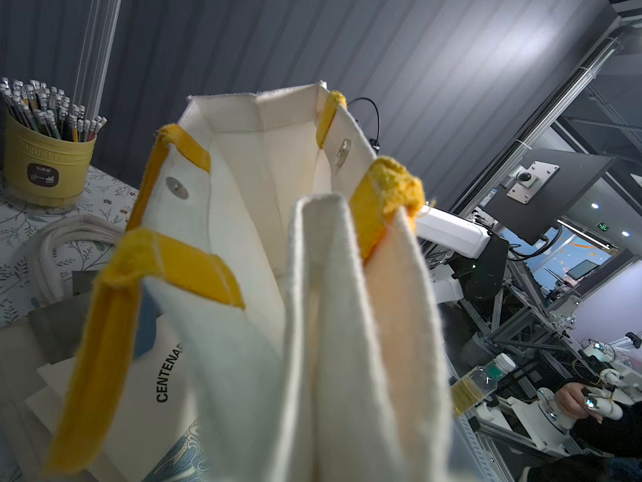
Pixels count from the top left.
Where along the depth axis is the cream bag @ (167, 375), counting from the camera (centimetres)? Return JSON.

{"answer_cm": 35.3}

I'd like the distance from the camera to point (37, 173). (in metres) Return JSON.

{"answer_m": 0.420}

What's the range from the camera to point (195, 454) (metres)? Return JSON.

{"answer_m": 0.301}

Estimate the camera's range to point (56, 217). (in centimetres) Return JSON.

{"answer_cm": 48.1}

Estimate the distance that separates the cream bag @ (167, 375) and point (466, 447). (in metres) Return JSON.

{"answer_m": 0.724}

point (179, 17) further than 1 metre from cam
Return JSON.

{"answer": false}

